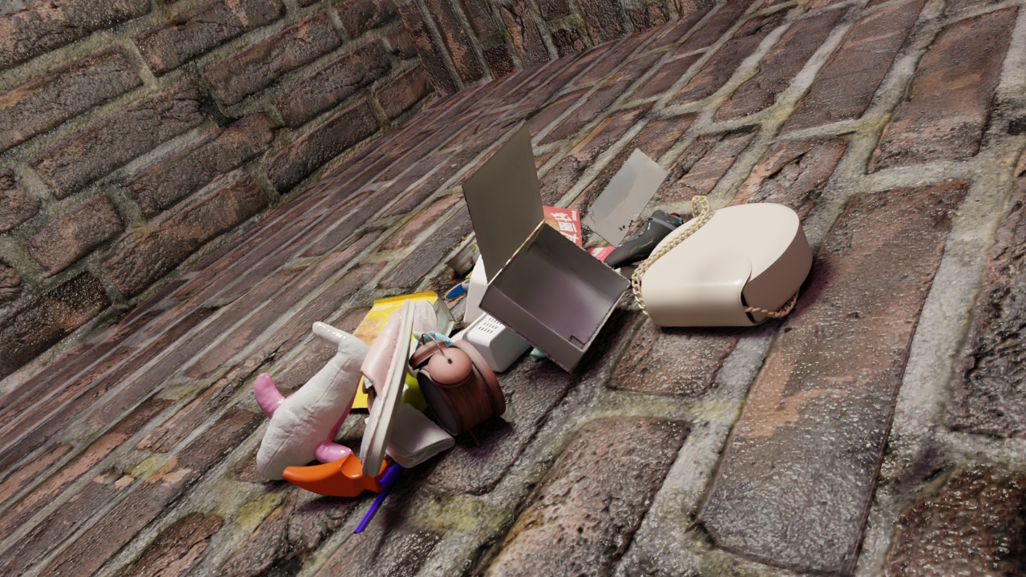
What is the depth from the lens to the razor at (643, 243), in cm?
115.4
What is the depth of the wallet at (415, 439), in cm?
100.2
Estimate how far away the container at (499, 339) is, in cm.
112.0
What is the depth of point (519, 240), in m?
0.930
